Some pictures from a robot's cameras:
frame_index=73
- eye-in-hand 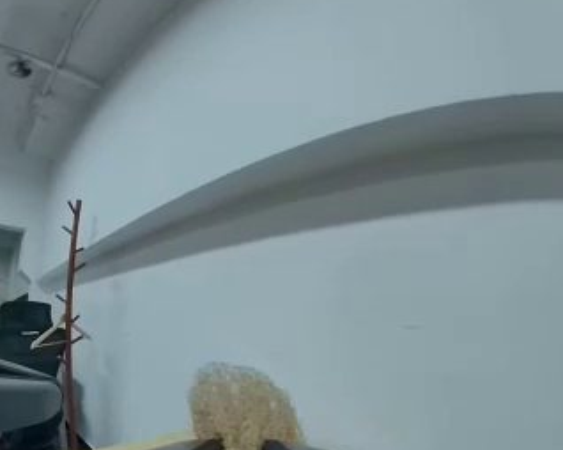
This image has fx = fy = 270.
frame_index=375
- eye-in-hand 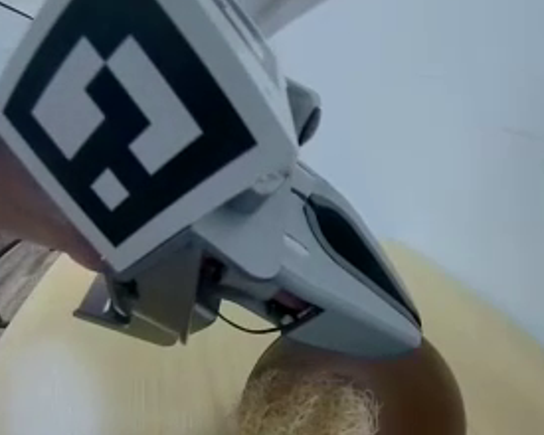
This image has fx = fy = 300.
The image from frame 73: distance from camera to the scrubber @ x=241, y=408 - 10.3 cm
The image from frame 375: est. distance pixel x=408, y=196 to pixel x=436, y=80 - 20.9 cm
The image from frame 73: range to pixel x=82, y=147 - 194.0 cm
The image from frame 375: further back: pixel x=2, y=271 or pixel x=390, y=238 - pixel x=2, y=271
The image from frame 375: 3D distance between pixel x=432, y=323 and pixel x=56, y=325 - 41.0 cm
